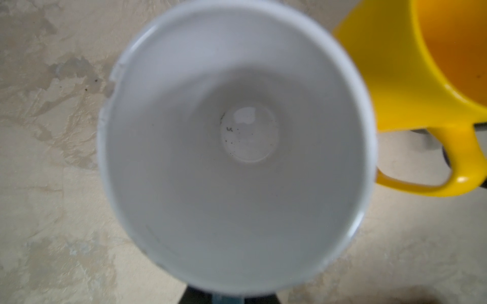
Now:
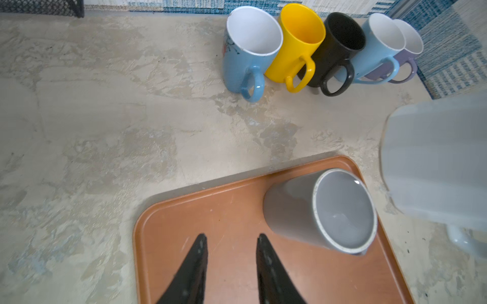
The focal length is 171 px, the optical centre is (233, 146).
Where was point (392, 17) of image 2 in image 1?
out of view
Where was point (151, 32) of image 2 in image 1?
[72, 17]
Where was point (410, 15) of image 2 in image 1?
out of view
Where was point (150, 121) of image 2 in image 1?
[71, 223]
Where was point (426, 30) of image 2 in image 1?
out of view
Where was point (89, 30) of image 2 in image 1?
out of view
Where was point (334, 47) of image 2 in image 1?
out of view
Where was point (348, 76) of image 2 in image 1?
out of view
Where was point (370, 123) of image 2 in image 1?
out of view
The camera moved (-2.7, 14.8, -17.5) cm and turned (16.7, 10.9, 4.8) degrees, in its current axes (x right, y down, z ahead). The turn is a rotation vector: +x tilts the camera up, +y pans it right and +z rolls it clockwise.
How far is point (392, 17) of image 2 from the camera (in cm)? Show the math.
In image 1: out of view, so can't triangulate
Estimated depth: about 55.0 cm
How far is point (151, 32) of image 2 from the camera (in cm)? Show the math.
In image 1: (72, 17)
Lens distortion: small, but non-square pixels can throw off triangulation
Estimated depth: about 31.9 cm
